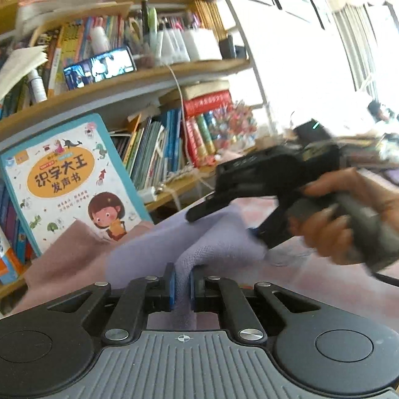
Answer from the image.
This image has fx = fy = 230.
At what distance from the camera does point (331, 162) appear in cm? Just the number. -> 19.7
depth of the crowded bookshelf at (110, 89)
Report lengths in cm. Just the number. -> 44.6
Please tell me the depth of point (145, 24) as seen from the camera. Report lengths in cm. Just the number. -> 41.5
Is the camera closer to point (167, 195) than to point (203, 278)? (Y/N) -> N
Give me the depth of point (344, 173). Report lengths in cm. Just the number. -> 18.2
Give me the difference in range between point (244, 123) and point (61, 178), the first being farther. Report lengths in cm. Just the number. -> 30.4
